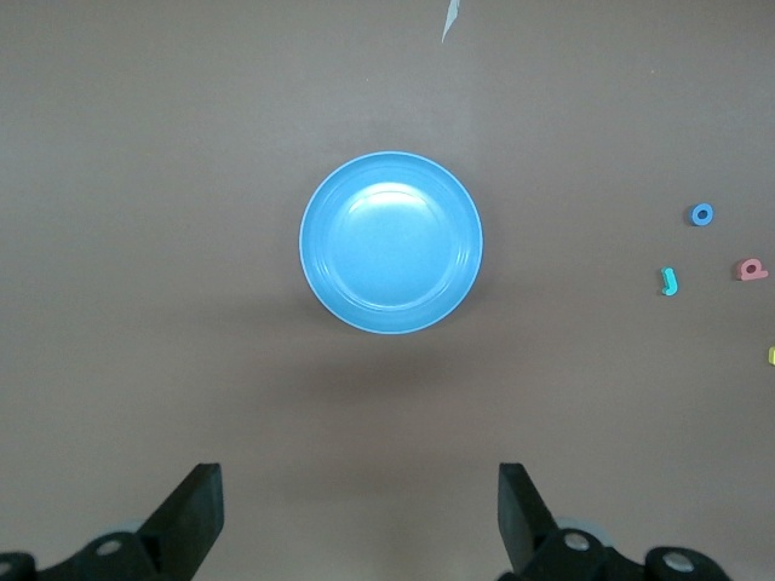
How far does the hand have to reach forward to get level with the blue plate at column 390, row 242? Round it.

Approximately 0.37m.

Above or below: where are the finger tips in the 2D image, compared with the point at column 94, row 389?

Below.

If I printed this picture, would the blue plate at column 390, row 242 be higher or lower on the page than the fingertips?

Higher.

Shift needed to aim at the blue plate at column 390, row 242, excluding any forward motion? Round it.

Right by 0.01m; up by 0.09m.

